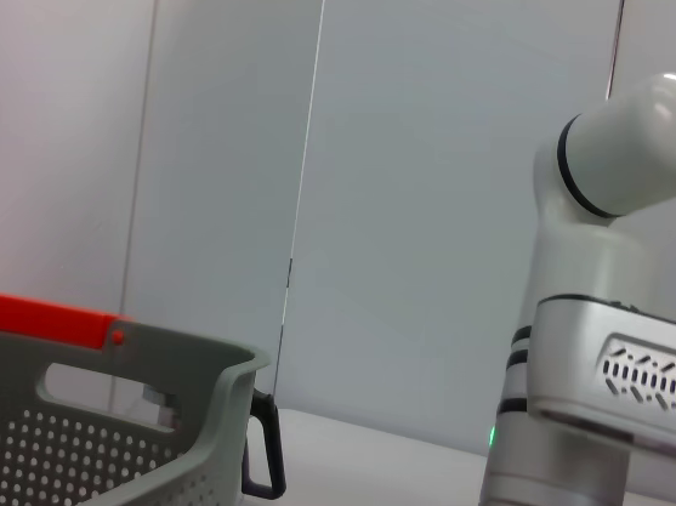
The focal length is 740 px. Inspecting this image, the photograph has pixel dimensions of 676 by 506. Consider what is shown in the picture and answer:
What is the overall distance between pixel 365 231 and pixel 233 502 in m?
0.650

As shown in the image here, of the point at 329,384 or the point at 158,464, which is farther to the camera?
the point at 329,384

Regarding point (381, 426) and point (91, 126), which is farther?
point (381, 426)

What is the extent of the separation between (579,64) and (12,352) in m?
0.742

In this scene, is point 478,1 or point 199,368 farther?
point 478,1

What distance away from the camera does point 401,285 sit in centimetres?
100.1

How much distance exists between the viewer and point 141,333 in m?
0.465

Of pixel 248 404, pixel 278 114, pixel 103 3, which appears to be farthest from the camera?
pixel 278 114

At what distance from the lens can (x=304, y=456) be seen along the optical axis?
0.842m

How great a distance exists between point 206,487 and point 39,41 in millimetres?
379

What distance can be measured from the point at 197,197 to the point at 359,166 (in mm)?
298

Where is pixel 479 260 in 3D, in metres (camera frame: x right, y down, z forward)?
(0.185, 0.010, 0.968)

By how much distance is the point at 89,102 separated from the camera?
62.2cm

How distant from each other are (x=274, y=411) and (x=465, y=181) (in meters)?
0.459

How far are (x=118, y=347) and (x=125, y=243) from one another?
0.777 feet

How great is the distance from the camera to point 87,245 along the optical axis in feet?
2.102

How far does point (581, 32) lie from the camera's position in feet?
3.055

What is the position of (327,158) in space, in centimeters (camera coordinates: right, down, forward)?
(-1.5, -13.3, 103.6)

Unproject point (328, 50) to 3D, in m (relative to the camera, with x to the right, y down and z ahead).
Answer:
(-0.014, -0.284, 1.035)

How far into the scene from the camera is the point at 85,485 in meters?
0.477

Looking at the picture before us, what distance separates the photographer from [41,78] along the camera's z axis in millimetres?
570

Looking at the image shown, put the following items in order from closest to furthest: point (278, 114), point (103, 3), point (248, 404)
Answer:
point (248, 404) → point (103, 3) → point (278, 114)

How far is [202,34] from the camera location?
0.762 metres
